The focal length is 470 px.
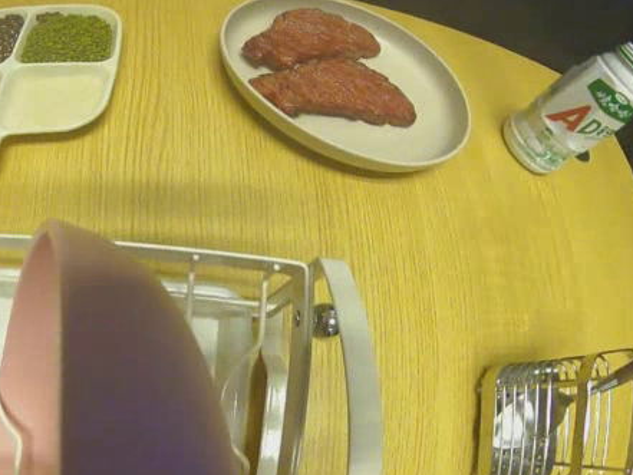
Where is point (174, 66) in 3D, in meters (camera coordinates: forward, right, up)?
(0.332, -0.094, 0.155)

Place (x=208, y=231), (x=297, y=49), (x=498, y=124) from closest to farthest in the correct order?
1. (x=208, y=231)
2. (x=297, y=49)
3. (x=498, y=124)

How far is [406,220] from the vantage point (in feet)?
1.12

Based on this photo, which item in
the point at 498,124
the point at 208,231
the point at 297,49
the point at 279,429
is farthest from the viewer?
the point at 498,124

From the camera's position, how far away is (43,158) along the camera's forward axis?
27.0 cm

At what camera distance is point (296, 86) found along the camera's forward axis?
327 millimetres

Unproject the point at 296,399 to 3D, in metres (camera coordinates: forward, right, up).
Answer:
(0.188, -0.006, -0.077)

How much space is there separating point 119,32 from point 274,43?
4.60 inches

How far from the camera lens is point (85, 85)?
289 millimetres

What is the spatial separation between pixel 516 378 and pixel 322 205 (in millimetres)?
183

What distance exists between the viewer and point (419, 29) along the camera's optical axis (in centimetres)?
46.1

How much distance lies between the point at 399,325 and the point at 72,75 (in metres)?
0.29

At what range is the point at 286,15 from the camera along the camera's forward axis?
35.9cm

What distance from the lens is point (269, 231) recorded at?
0.30 metres

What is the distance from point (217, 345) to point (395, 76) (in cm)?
29.8

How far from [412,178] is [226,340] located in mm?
202

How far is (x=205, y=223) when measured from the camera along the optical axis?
0.29 m

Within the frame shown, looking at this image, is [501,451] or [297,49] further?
[297,49]

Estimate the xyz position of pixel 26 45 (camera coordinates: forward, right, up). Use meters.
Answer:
(0.286, -0.194, 0.185)

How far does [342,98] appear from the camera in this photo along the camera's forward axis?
0.34 meters

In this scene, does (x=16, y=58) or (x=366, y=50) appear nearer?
(x=16, y=58)

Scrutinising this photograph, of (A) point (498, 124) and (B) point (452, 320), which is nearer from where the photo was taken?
(B) point (452, 320)

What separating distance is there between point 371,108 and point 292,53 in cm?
7.3
